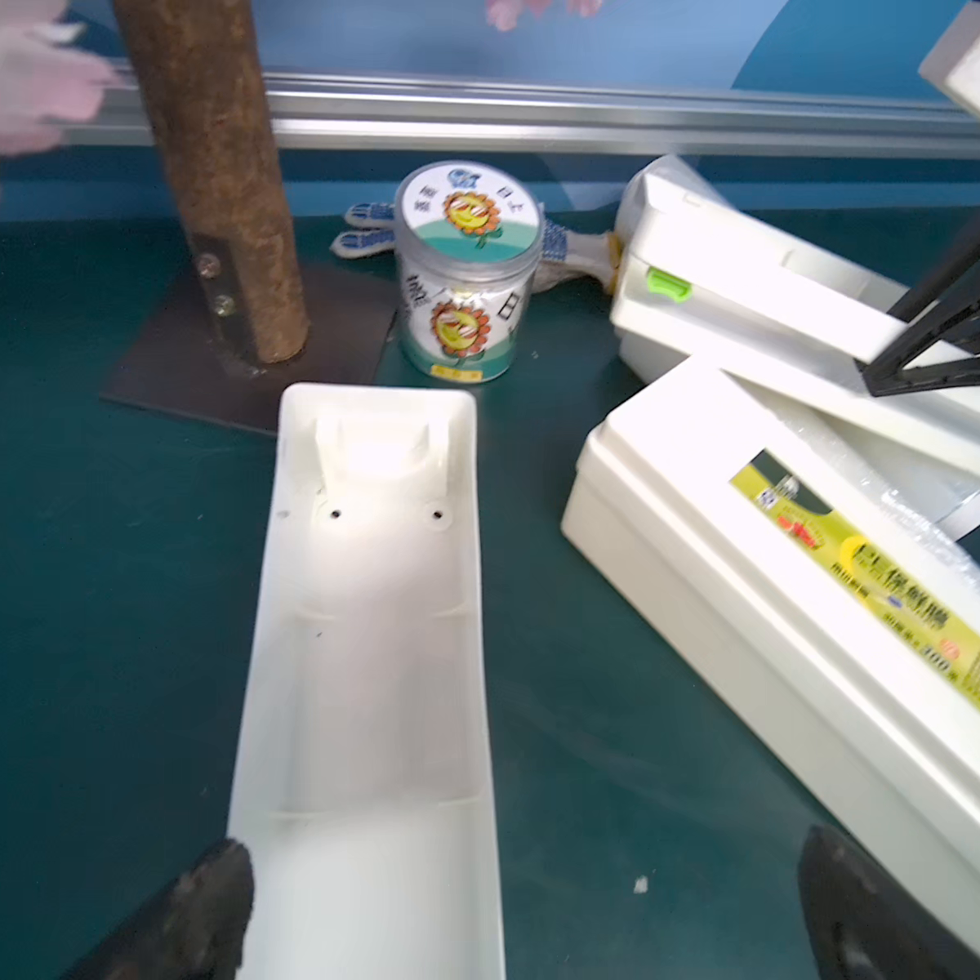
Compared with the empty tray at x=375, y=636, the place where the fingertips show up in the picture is lower.
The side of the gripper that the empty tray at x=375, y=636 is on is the left.
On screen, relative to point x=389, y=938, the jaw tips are higher.
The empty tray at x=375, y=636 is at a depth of 26.4 cm.
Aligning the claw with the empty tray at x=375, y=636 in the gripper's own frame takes 7.0 cm left and 7.4 cm down.
